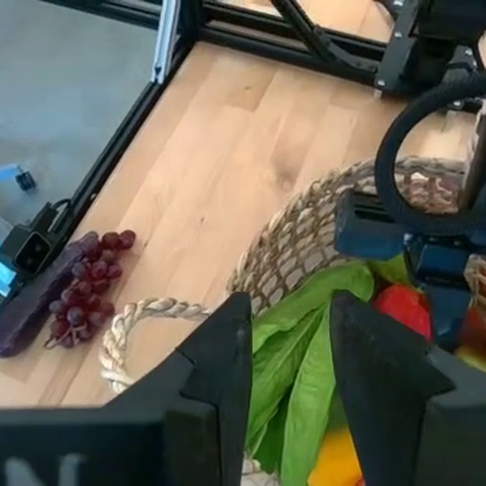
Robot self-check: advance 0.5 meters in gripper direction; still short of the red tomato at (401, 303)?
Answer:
No.
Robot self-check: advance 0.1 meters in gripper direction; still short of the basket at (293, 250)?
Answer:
Yes.
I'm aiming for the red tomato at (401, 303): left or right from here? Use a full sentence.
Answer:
Relative to the end effector, the red tomato at (401, 303) falls on the right.
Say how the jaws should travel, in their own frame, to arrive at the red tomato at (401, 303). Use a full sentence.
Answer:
In the end effector's own frame, reaching the red tomato at (401, 303) takes a move of 0.127 meters to the right, 0.133 meters down and 0.250 meters forward.
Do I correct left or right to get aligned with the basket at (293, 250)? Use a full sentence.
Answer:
Relative to my fingers, the basket at (293, 250) is on my right.
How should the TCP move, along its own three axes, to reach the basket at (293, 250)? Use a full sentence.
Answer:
The TCP reaches the basket at (293, 250) after a tool-frame translation of 0.028 meters to the right, 0.085 meters down and 0.257 meters forward.
